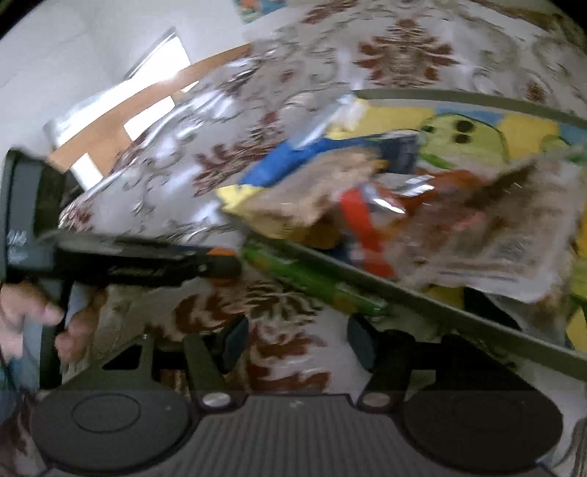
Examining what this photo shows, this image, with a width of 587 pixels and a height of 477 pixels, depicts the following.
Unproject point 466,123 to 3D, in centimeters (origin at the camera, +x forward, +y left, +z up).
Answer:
(22.9, -18.4, 14.3)

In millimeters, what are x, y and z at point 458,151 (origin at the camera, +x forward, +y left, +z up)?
(215, -155, 99)

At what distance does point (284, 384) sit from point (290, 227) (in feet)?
0.330

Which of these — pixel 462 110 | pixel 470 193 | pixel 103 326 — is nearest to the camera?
pixel 470 193

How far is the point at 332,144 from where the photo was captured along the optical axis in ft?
0.993

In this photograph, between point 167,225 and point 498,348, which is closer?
point 498,348

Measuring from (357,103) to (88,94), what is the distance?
2.209 m

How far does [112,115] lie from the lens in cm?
45.2

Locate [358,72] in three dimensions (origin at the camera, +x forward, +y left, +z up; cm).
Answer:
(33.9, -9.4, 27.7)

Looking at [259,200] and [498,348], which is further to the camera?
[259,200]

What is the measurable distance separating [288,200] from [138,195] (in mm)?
258

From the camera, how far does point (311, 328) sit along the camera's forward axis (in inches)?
6.32

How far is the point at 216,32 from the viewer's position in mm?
920

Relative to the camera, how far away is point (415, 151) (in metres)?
0.238

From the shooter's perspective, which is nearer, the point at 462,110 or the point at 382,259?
the point at 382,259

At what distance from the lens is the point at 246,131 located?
0.404 metres

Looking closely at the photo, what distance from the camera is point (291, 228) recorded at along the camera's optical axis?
0.602 ft

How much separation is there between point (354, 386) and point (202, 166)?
1.179 ft

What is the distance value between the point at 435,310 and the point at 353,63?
39.6 cm

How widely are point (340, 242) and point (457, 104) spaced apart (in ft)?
0.764

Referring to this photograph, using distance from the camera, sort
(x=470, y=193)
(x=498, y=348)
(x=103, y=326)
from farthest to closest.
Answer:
(x=103, y=326)
(x=470, y=193)
(x=498, y=348)

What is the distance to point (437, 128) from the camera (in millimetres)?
249

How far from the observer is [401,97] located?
0.941 ft
